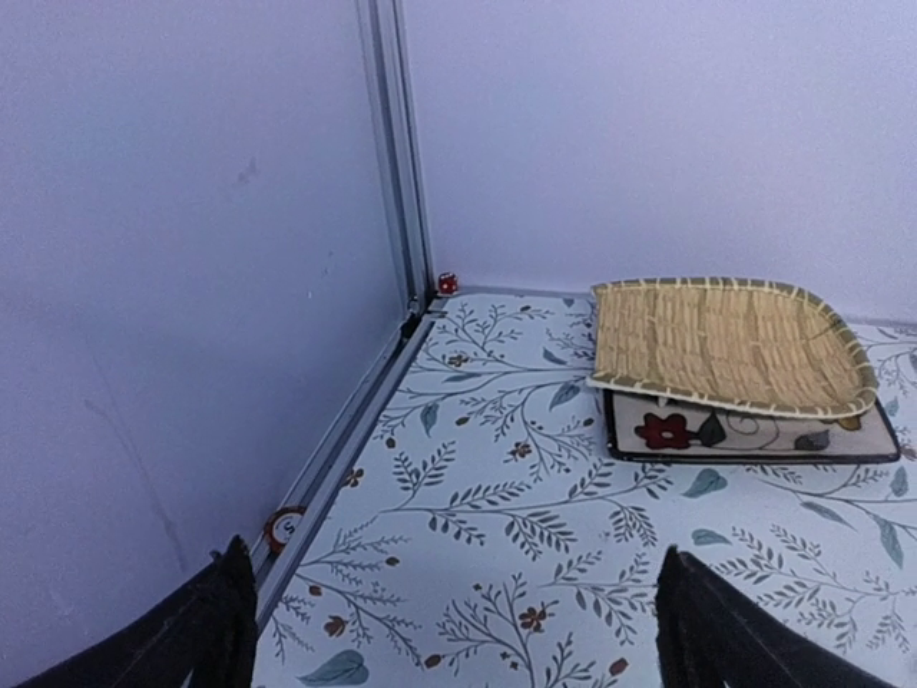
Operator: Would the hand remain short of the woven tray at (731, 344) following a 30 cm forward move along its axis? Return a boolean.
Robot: False
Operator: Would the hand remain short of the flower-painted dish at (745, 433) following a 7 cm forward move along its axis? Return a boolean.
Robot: True
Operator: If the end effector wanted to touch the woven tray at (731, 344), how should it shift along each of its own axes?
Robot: Right 21.1 cm, down 6.1 cm, forward 23.8 cm
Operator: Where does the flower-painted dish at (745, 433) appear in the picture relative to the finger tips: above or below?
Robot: Above
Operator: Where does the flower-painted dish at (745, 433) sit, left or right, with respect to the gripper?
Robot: Right
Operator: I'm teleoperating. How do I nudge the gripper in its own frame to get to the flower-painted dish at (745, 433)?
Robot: Right 18.3 cm, down 8.2 cm, forward 15.4 cm
